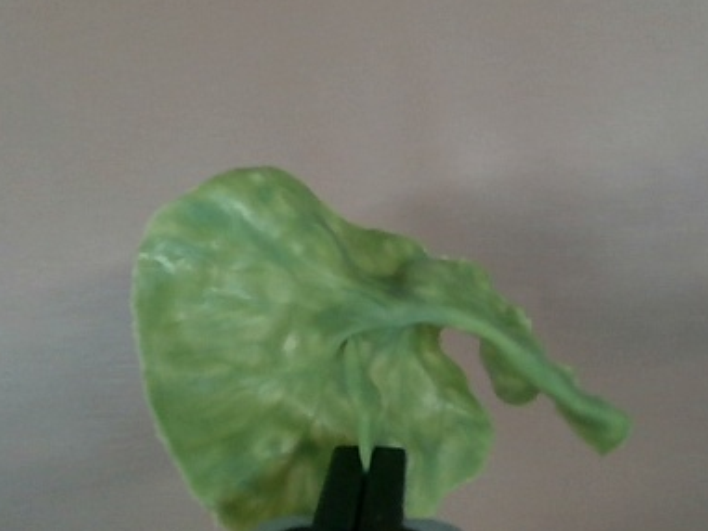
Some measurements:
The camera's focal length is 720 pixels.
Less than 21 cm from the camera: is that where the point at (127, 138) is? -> nope
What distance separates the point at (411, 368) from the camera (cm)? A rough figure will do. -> 17 cm
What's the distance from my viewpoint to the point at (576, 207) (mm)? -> 338 mm
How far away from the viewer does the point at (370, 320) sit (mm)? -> 161 mm
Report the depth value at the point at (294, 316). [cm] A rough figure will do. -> 16 cm
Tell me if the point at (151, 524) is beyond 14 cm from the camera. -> yep
